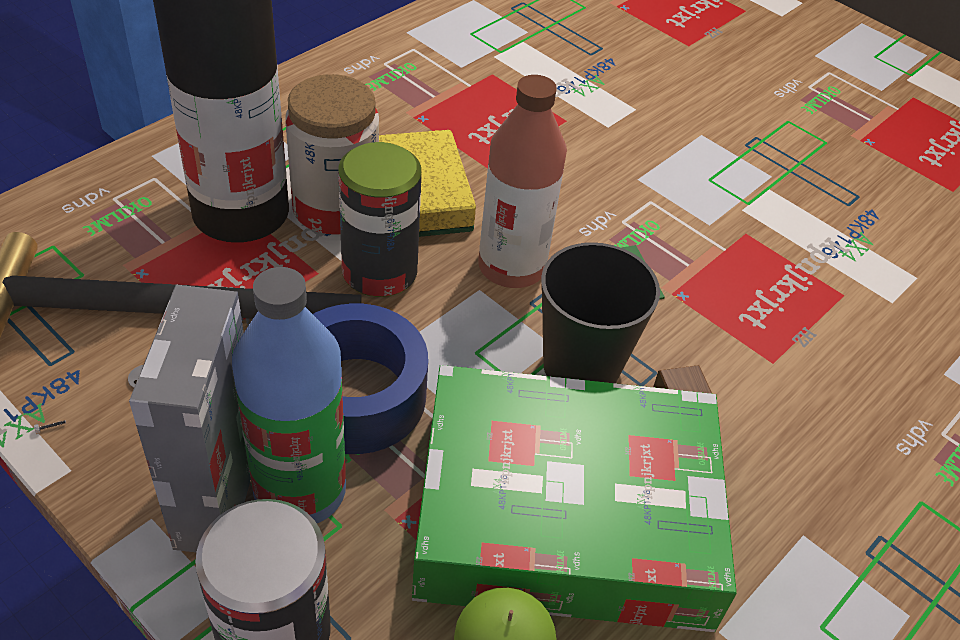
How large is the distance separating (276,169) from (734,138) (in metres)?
0.484

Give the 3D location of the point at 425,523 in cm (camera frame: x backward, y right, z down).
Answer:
(-67.4, -3.6, 13.4)

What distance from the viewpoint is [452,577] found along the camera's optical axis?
67.0cm

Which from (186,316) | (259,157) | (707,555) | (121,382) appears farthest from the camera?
(259,157)

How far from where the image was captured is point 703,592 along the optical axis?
0.660 m

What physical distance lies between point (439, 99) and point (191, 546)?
0.561 m

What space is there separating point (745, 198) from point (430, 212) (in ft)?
1.049

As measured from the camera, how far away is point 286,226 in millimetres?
934

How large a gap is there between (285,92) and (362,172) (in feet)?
1.011

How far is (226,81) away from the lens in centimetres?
79.0

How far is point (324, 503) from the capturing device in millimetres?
720

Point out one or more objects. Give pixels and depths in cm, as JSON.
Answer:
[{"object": "bottle", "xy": [522, 188], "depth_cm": 81.8}, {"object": "can", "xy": [379, 218], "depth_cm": 81.1}]

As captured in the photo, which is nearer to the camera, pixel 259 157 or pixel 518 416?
pixel 518 416

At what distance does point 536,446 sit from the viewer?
0.722 m

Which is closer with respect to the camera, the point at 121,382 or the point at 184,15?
the point at 184,15

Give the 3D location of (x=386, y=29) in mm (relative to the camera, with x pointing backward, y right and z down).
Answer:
(-1159, -106, -328)

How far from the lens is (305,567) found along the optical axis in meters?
0.590

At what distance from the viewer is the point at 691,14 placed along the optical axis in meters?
1.229
